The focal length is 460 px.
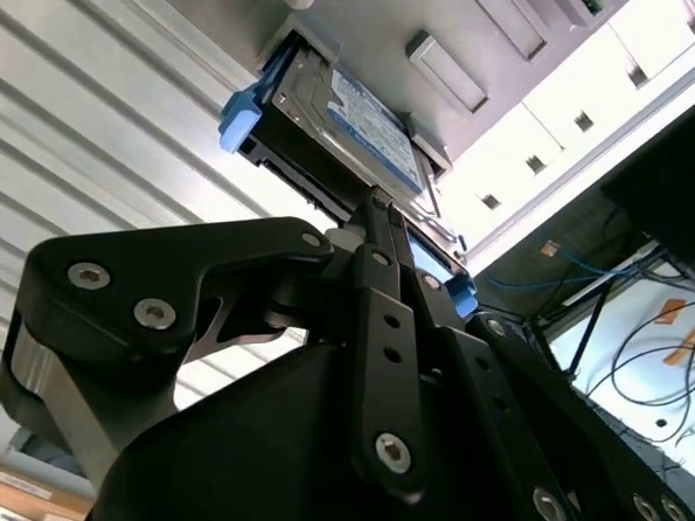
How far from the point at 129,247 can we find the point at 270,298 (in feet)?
0.114

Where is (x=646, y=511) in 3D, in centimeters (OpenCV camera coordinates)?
(5.1, 4.3, 7.9)

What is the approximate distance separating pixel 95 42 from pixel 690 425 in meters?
1.923

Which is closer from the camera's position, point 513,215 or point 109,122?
point 109,122

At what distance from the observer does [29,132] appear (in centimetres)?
31.0

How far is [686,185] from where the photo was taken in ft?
3.379

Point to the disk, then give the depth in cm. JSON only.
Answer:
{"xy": [351, 118], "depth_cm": 20.4}

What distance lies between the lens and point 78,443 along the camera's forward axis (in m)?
0.072

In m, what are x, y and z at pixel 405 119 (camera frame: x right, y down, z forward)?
(0.038, -0.091, 0.298)

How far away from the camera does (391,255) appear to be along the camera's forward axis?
130 millimetres

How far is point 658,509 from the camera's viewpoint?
8.0cm

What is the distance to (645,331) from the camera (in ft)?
4.331

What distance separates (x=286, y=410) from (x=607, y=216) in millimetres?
1399

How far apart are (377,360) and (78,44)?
30.3cm

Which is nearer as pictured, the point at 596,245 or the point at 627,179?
the point at 627,179

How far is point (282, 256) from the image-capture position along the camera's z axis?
0.341 feet

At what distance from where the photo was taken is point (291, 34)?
24.1 centimetres

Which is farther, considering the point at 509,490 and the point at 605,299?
the point at 605,299
